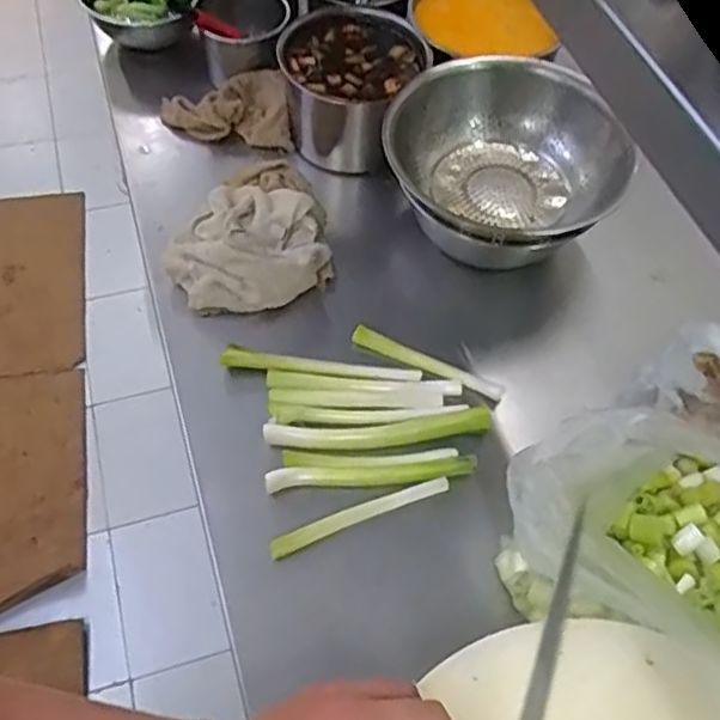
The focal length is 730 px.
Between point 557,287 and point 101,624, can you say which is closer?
point 557,287

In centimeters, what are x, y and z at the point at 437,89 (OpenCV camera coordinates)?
(8.4, -29.4, 79.3)

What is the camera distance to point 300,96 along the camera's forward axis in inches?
34.03

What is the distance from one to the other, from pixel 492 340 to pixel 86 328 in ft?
3.996

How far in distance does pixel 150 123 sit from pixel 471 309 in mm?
475

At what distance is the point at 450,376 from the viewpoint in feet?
2.422

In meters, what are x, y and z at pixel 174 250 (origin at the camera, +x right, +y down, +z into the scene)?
(-0.200, -0.117, 0.784)

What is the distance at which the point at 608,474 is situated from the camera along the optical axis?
600mm

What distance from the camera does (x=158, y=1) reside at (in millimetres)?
999

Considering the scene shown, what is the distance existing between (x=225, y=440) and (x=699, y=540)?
1.421 ft

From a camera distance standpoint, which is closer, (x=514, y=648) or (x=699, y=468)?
(x=514, y=648)

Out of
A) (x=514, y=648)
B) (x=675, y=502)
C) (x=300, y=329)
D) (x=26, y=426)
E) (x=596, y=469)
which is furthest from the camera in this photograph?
(x=26, y=426)

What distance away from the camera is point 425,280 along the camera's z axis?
0.861 m

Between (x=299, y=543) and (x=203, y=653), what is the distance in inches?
35.39

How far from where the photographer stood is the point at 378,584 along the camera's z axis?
67.5cm

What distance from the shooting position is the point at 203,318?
2.534 ft

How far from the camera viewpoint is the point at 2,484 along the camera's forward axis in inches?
61.27

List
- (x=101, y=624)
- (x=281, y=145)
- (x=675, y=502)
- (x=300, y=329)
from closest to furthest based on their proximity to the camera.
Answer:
1. (x=675, y=502)
2. (x=300, y=329)
3. (x=281, y=145)
4. (x=101, y=624)

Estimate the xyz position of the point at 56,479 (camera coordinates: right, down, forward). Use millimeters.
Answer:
(-649, 255, 1563)

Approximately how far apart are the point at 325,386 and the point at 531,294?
0.869 feet

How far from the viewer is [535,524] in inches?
22.86

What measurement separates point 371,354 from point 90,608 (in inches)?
38.80

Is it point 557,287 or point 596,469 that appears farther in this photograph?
point 557,287
